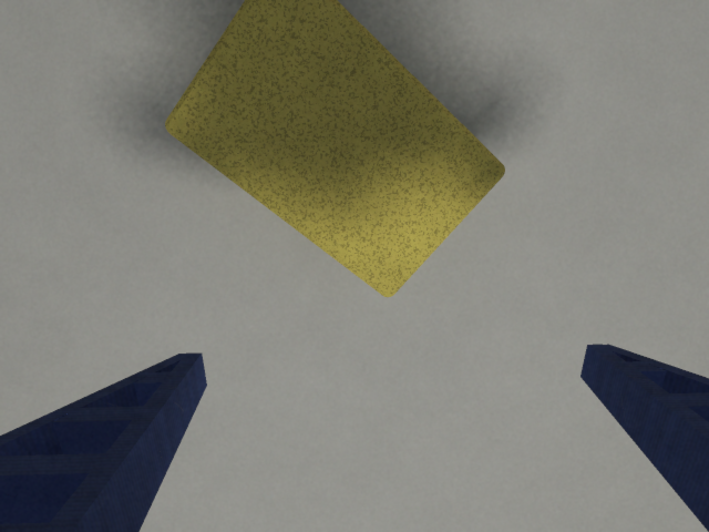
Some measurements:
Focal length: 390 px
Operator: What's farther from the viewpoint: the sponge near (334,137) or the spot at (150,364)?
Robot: The spot at (150,364)
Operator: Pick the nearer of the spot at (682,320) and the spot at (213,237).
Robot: The spot at (213,237)
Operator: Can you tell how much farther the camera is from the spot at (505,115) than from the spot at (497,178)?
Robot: 24 millimetres
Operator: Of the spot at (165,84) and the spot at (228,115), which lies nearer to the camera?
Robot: The spot at (228,115)
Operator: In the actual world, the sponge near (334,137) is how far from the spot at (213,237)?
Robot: 79 millimetres
